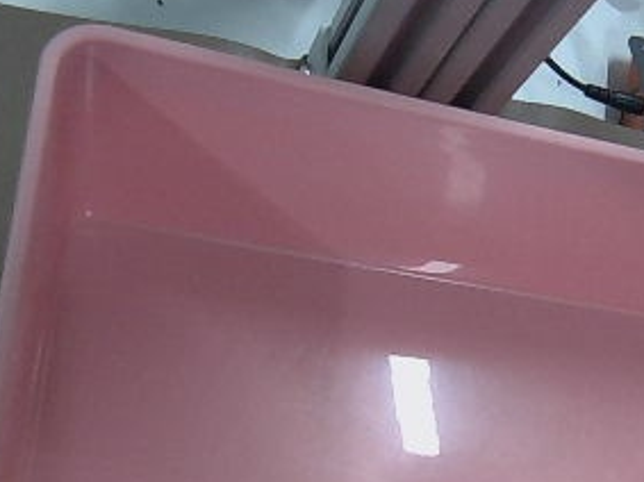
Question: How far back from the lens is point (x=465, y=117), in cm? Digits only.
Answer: 30.0

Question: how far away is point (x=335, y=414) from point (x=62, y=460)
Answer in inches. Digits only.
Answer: 3.6

